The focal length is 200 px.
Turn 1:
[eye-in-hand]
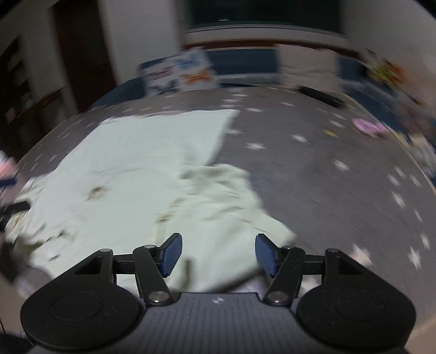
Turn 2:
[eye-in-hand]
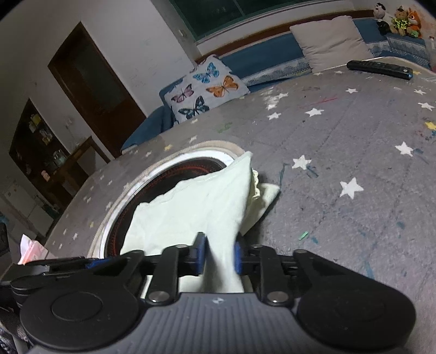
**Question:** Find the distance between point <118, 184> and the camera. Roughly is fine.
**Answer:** 455 millimeters

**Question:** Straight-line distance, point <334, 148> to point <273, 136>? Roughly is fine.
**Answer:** 96 millimeters

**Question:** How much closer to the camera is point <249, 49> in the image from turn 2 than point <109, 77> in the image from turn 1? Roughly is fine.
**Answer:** 509 millimeters

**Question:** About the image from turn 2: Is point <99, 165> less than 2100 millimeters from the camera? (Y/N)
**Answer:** N

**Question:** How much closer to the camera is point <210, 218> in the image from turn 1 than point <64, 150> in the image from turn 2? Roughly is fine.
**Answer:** 2334 millimeters

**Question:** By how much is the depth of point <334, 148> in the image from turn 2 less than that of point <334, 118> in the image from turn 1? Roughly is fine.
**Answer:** 185 millimeters

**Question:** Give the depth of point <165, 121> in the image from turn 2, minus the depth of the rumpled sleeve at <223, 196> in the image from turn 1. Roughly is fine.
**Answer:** 1500 millimeters

